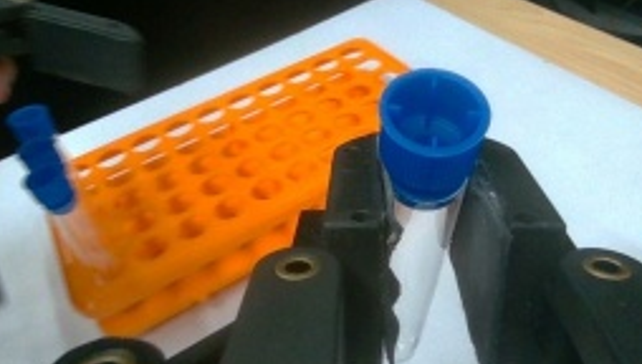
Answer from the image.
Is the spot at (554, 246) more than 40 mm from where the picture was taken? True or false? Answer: true
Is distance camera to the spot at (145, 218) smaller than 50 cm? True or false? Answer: true
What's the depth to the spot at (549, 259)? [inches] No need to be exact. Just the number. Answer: 3
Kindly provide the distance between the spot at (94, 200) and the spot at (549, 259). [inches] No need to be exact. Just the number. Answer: 12
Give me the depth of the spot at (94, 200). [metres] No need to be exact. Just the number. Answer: 0.33
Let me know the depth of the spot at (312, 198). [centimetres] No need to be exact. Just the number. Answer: 31
